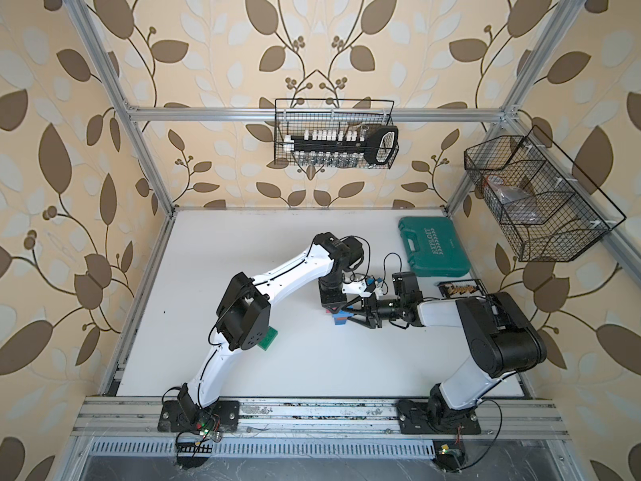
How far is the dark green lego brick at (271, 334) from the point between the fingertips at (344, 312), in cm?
23.0
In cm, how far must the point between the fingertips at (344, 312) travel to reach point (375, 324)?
9.3
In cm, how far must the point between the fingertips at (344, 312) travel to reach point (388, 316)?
12.7
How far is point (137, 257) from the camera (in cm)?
102.5
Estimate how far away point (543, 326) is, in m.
0.81
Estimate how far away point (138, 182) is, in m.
1.05
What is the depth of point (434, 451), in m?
0.71
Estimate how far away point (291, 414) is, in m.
0.77
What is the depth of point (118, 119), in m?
0.93
